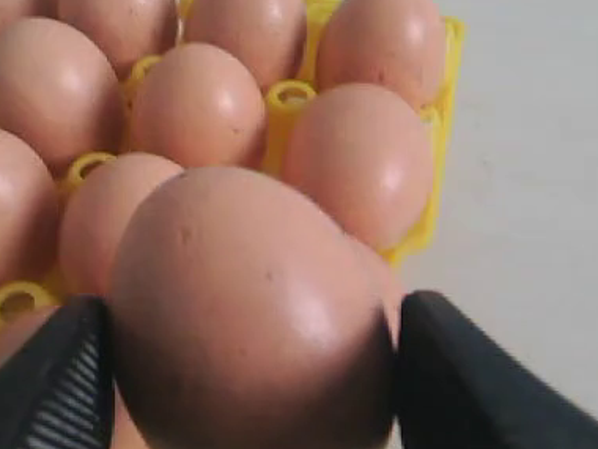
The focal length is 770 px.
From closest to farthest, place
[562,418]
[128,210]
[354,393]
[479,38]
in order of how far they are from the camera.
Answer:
[562,418], [354,393], [128,210], [479,38]

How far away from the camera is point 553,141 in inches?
12.41

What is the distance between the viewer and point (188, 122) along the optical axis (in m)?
0.214

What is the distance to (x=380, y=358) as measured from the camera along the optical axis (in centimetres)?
11.1

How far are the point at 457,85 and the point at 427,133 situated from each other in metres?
0.114

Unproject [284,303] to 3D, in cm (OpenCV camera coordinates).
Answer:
(-0.2, 1.0, 10.2)

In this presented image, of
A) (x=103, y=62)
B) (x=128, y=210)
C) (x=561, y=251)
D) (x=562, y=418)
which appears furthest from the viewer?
(x=561, y=251)

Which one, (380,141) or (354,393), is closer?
(354,393)

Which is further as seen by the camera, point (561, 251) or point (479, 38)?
point (479, 38)

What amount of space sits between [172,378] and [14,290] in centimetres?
11.0

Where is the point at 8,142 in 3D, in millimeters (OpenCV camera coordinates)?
(-79, -22, 207)

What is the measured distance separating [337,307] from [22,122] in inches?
5.85

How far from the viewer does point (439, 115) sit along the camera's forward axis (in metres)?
0.261

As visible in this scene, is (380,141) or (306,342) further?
(380,141)

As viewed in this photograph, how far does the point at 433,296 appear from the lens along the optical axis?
116mm

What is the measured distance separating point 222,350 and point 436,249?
18.8 centimetres

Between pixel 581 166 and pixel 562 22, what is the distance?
0.091m

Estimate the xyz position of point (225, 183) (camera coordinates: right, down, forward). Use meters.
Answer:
(-0.011, -0.006, 0.112)

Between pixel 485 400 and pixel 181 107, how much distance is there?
0.147 meters

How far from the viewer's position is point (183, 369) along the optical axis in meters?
0.103

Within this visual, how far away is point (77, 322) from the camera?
4.16 inches

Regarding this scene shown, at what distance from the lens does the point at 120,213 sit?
188mm

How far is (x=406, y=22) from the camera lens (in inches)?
9.57
